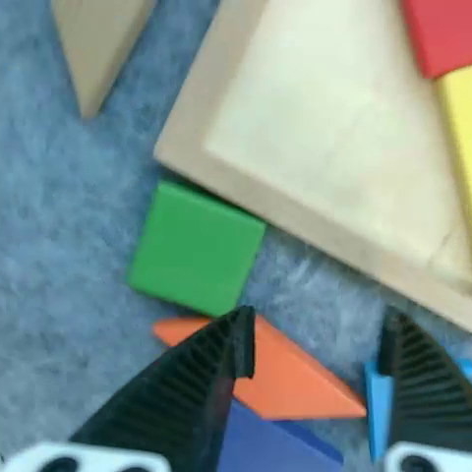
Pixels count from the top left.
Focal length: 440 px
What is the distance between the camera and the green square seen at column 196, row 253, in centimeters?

Roughly 13.5 centimeters.

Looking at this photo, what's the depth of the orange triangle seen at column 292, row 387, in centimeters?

Roughly 14.3 centimeters.

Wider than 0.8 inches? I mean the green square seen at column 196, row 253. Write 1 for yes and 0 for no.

1

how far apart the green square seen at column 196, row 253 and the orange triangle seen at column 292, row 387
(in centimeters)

Roughly 5.3 centimeters.

